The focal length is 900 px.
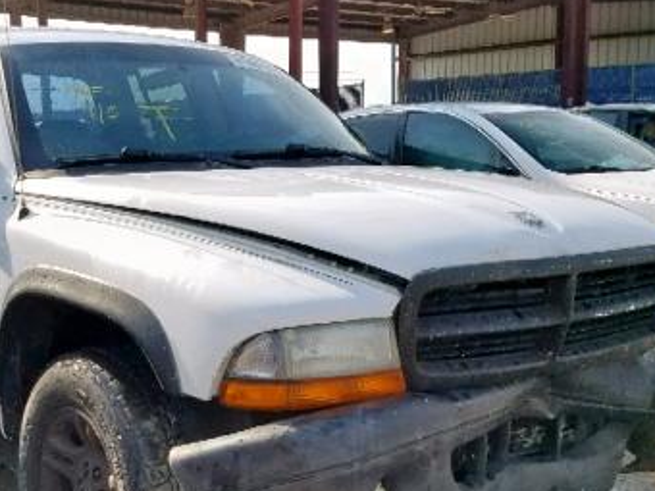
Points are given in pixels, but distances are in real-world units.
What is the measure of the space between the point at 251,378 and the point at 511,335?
27.6 inches

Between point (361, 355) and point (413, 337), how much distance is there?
0.42 ft

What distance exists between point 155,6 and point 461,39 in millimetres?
10975

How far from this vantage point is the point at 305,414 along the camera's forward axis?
2.06 meters

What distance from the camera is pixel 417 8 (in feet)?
87.6

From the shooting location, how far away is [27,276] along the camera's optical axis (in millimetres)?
2579

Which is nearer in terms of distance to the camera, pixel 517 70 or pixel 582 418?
pixel 582 418

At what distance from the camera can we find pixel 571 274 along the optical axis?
2387mm

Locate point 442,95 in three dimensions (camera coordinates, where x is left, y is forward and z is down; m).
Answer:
(-2.72, 22.21, -3.63)

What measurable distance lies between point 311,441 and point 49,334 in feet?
3.67

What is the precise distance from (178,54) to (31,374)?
1428 mm

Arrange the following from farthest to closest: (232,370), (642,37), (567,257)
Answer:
(642,37)
(567,257)
(232,370)

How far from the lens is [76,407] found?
2.42m

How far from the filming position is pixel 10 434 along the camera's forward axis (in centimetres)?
285

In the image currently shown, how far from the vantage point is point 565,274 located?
238 centimetres

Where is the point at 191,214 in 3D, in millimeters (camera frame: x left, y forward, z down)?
(361, 2376, -82)

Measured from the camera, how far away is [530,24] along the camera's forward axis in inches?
1096

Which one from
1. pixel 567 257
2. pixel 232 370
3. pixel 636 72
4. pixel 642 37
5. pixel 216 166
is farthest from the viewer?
pixel 642 37

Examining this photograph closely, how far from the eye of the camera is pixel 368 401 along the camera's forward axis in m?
2.11

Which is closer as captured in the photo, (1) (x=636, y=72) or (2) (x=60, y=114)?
(2) (x=60, y=114)

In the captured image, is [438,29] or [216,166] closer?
[216,166]

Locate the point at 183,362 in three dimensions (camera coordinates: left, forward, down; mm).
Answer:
(333, 2076, 272)

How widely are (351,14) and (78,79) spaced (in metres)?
24.5
